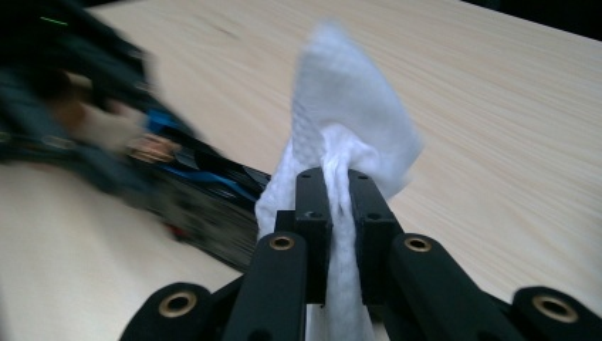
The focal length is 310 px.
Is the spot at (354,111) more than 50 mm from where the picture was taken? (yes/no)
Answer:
yes
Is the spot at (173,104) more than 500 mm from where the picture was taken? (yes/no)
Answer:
no
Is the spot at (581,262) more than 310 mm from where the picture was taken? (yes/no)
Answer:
no
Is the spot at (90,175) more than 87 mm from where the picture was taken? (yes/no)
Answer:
yes
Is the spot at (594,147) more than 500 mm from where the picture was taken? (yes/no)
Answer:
no
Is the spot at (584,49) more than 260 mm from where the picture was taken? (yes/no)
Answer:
yes
